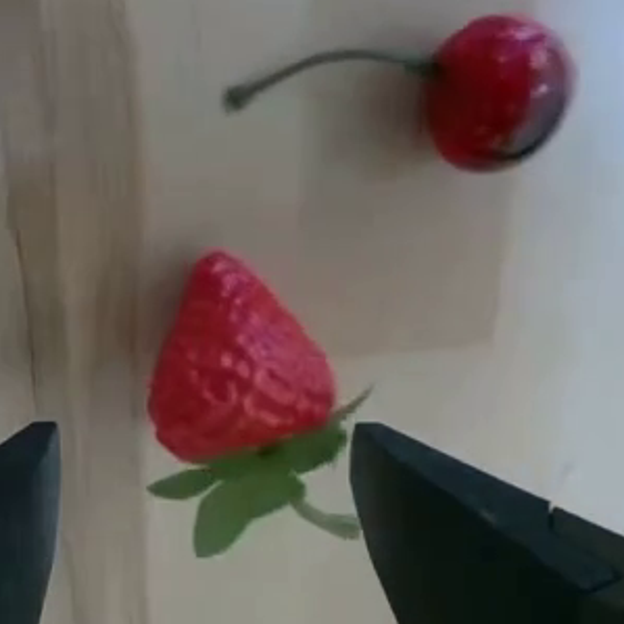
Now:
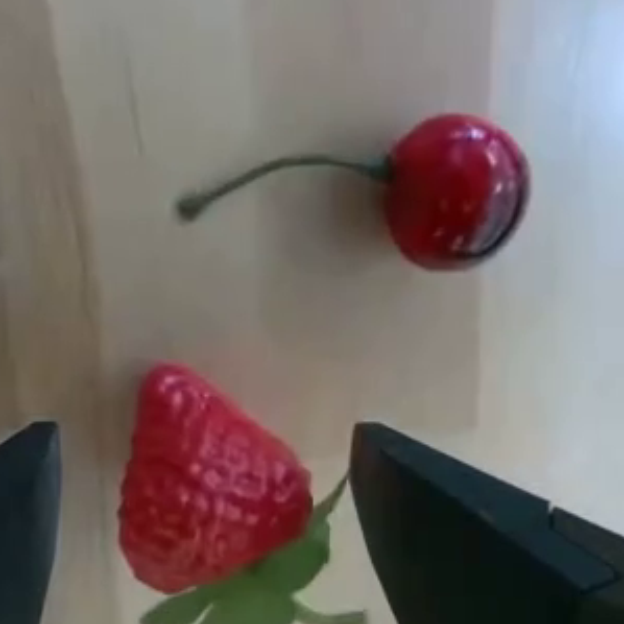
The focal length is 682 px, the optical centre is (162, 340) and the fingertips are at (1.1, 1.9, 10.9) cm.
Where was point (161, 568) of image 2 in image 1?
[188, 435]
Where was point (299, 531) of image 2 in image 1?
[319, 422]
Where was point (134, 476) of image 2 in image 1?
[174, 349]
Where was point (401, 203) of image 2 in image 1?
[443, 102]
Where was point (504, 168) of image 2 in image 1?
[549, 69]
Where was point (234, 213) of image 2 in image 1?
[280, 104]
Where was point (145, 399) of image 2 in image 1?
[194, 277]
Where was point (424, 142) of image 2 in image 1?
[471, 41]
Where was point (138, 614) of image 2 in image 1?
[152, 482]
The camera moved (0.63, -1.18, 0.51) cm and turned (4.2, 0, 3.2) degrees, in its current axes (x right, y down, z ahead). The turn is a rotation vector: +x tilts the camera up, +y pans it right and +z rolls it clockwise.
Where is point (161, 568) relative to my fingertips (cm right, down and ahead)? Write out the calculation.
Same point in image 1: (188, 435)
Lens distortion: small
Corrected for the turn = (188, 435) rotated by (-4.2, 0, -3.2) degrees = (195, 485)
Parallax in y = 485 − 568 = -83 px
Pixels from centre = 485 − 340 = 145 px
Depth = (focal length × move down − pixels from centre × move ahead) / parallax = (682 × (-1.18) − 145 × 0.51) / (-83) = (-804.76 − 73.95) / (-83) = -878.71 / (-83) = 10.6 cm
Right of the camera = (x − centre x) × depth / focal length = (161 − 162) × 10.6 / 682 = 0.0 cm
Down from the camera = (y − centre y) × depth / focal length = (568 − 340) × 10.6 / 682 = 3.5 cm
From the fingertips = (right, down, depth) − fingertips = (0.0, 3.5, 10.6) − (1.1, 1.9, 10.9) = (-1.1, 1.6, -0.3) cm
Between the fingers? maybe
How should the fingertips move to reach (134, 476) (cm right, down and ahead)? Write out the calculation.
Same point in image 1: (174, 349)
Lens distortion: small
Corrected for the turn = (174, 349) rotated by (-4.2, 0, -3.2) degrees = (176, 398)
Parallax in y = 398 − 476 = -78 px
Pixels from centre = 398 − 340 = 58 px
Depth = (focal length × move down − pixels from centre × move ahead) / parallax = (682 × (-1.18) − 58 × 0.51) / (-78) = (-804.76 − 29.58) / (-78) = -834.34 / (-78) = 10.7 cm
Right of the camera = (x − centre x) × depth / focal length = (134 − 162) × 10.7 / 682 = -0.4 cm
Down from the camera = (y − centre y) × depth / focal length = (476 − 340) × 10.7 / 682 = 2.1 cm
From the fingertips = (right, down, depth) − fingertips = (-0.4, 2.1, 10.7) − (1.1, 1.9, 10.9) = (-1.5, 0.2, -0.2) cm
Between the fingers? yes
